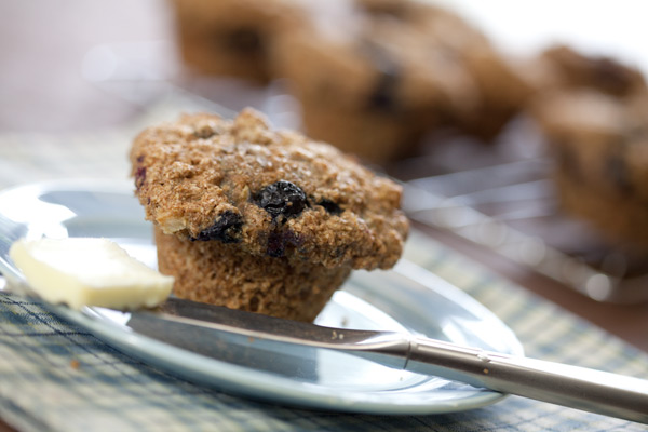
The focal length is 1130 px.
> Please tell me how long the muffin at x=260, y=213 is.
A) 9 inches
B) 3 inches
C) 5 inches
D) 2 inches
B) 3 inches
